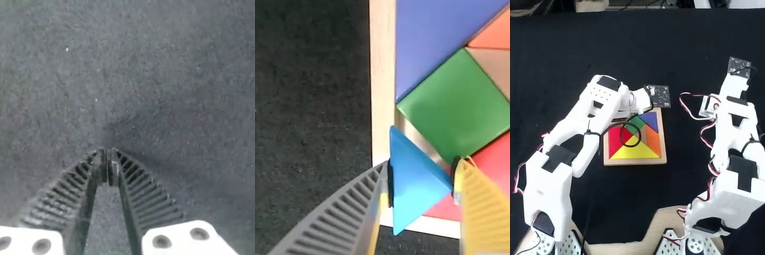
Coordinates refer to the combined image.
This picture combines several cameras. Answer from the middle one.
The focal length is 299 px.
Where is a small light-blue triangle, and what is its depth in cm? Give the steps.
Location: (414, 182)
Edge pixels: (391, 180), (450, 180)
Size in pixels = 450 - 391 = 59 px
Actual size ≈ 2.3 cm
Depth = focal length × actual size / size in pixels = 299 × 2.3 / 59 = 11.7 cm
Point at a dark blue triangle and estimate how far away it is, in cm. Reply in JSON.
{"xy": [450, 17], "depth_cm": 10.9}
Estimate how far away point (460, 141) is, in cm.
12.2
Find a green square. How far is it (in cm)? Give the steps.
Location: (460, 106)
Edge pixels: (429, 76), (487, 144)
Size in pixels = √((487 - 429)² + (144 - 76)²) = 89 px
Actual size ≈ 3.6 cm
Depth = focal length × actual size / size in pixels = 299 × 3.6 / 89 = 12.1 cm
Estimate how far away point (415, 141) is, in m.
0.129
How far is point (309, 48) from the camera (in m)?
0.127
